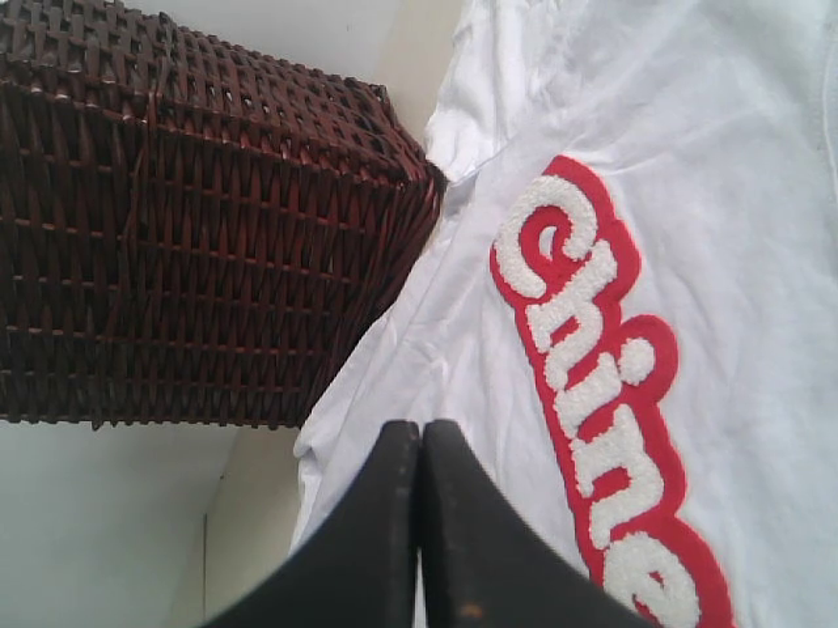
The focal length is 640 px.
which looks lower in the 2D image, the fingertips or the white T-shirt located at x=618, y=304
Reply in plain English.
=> In the 2D image, the fingertips appear lower than the white T-shirt located at x=618, y=304.
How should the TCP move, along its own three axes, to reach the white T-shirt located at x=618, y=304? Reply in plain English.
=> Move the gripper 3.6 inches right, 1.3 inches down and 6.6 inches forward.
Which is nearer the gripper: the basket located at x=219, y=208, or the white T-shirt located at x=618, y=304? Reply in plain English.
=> The answer is the white T-shirt.
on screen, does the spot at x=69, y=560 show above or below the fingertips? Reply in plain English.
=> The spot at x=69, y=560 appears below the fingertips in the picture.
